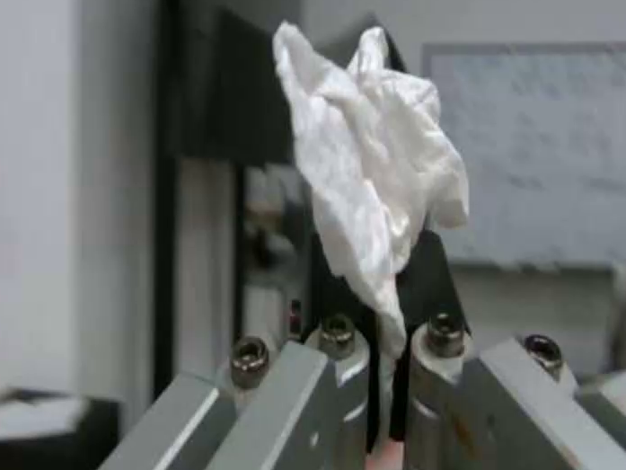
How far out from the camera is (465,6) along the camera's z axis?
8.223 ft

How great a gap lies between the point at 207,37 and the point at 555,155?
230.4cm

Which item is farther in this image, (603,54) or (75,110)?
(603,54)

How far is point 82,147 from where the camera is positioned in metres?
0.740

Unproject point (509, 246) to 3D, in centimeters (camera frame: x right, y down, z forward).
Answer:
(116.1, 5.1, 253.1)

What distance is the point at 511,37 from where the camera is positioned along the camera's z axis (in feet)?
8.129

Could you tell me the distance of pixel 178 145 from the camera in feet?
2.561

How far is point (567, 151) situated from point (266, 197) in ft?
5.757

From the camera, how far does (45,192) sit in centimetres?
72.5

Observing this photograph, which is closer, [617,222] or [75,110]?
[75,110]

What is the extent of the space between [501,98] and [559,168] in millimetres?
460

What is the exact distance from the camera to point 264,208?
2455mm

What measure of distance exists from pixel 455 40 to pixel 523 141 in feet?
1.943

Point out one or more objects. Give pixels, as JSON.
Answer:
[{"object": "tissue", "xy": [374, 170]}]

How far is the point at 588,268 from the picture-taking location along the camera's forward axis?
8.207ft

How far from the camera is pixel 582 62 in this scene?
7.932 ft

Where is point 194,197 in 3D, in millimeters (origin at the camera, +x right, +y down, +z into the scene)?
(-313, -76, 1171)
